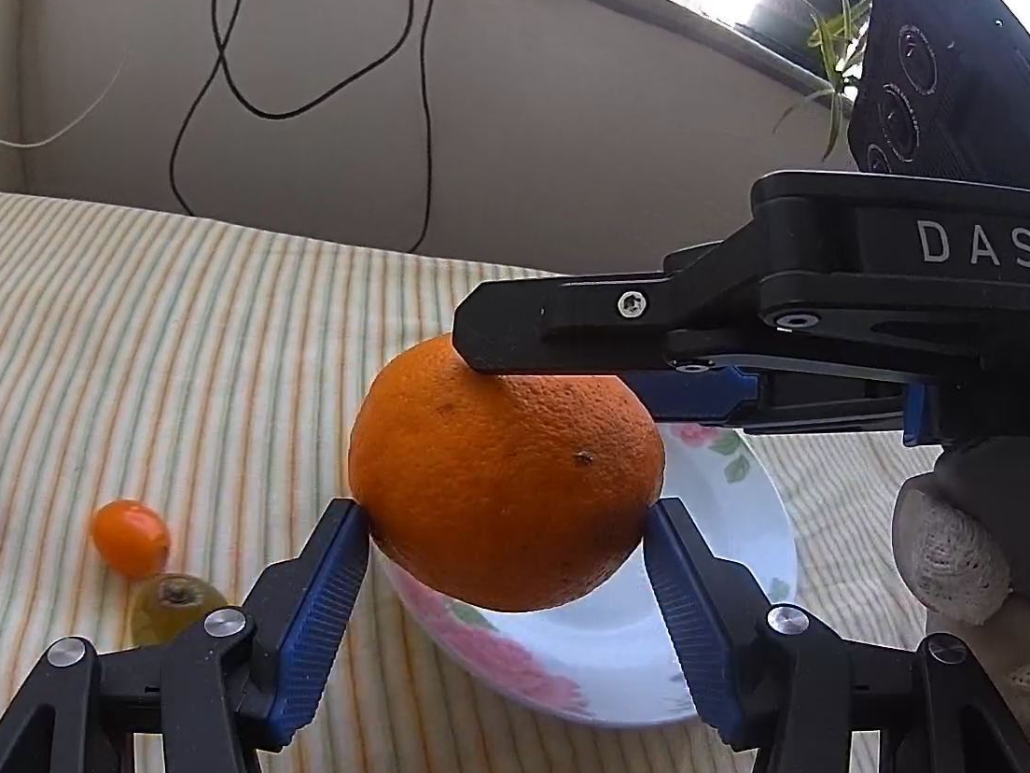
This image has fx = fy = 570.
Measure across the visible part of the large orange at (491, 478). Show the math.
Real size ≈ 6.3 cm
Opposite edges: (350, 442), (643, 517)
Size in pixels = √((643 − 350)² + (517 − 442)²) = 302 px
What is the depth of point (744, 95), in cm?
47.3
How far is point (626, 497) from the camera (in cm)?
11.1
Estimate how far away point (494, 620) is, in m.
0.168
